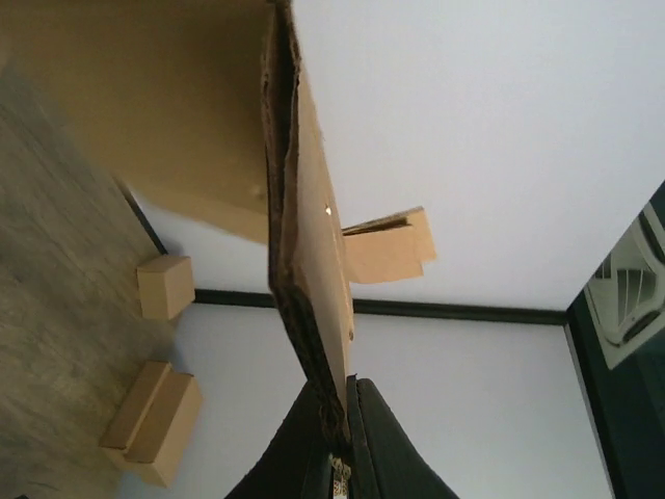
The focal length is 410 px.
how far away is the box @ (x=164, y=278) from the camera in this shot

From where the picture was taken, the box @ (x=164, y=278) is about 79.2 cm away.

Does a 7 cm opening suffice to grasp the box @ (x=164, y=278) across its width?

no

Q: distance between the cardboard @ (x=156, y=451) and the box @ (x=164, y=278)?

distance from the cardboard @ (x=156, y=451) to the box @ (x=164, y=278) is roughly 31.2 cm

